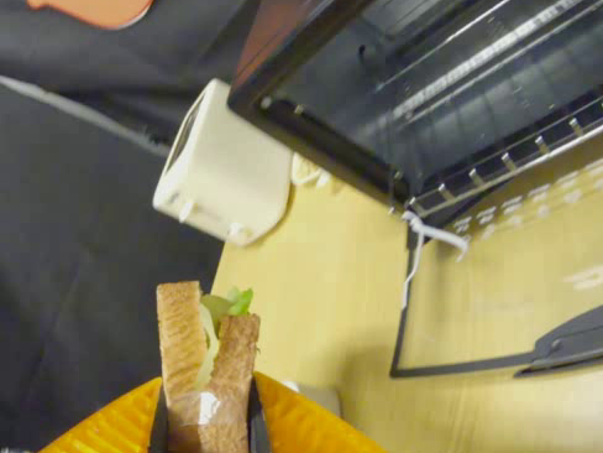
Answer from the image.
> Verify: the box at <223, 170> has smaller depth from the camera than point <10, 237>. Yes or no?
Yes.
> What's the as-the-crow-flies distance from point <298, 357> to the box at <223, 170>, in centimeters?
About 24.8 cm.
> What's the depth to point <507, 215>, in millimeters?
That's 267 mm.
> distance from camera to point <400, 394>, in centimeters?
Looks like 26.5 cm.
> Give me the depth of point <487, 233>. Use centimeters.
Its depth is about 27.6 cm.
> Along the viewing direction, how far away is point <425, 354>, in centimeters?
I'd estimate 26.9 cm.
